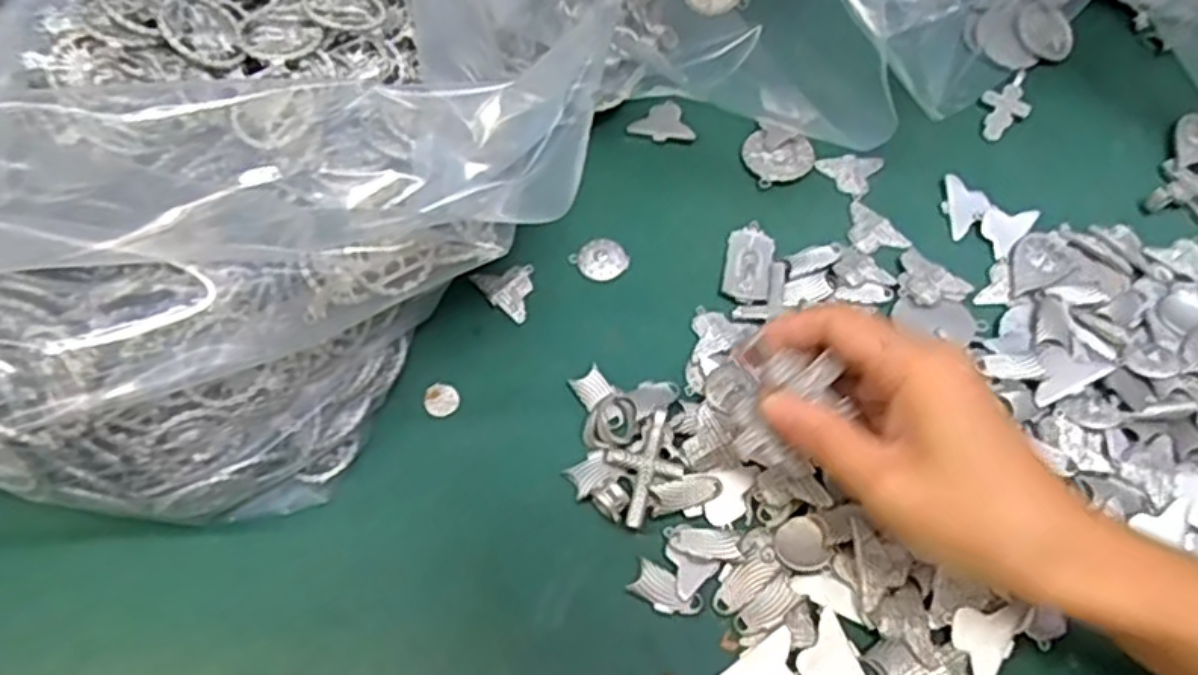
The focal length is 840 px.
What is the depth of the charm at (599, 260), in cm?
42.3
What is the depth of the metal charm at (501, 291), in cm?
41.1
